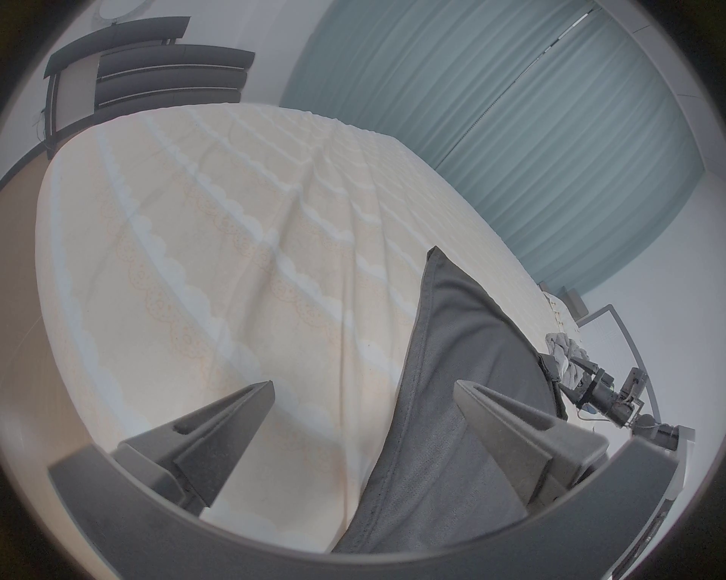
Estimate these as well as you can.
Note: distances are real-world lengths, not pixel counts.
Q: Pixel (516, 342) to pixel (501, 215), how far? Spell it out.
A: One hundred thirty-six centimetres
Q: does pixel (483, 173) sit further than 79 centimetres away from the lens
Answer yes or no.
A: Yes
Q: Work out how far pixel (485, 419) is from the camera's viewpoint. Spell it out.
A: Six centimetres
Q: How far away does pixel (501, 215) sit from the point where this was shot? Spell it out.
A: One hundred twenty-five centimetres
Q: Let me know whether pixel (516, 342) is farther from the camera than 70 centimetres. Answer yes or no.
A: No
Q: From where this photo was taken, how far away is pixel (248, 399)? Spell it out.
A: Seven centimetres
